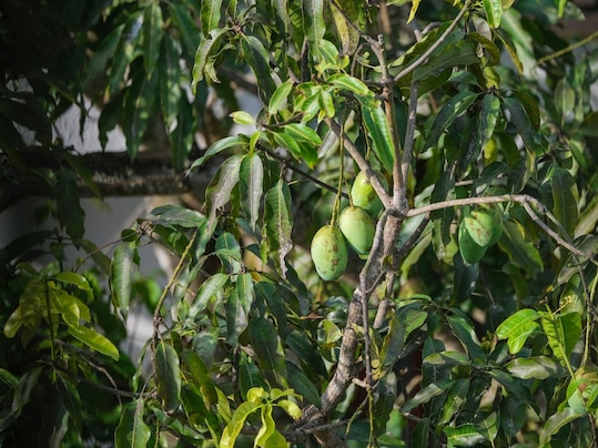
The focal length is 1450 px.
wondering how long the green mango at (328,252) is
Approx. 9.2 cm.
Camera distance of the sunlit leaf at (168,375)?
Approx. 251.7 cm.
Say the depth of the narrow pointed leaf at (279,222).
Approx. 245.3 cm.
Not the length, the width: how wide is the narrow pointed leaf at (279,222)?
Approx. 4.5 cm.
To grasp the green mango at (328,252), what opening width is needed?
Approx. 6.0 cm.
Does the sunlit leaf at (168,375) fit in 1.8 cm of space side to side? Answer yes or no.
No.
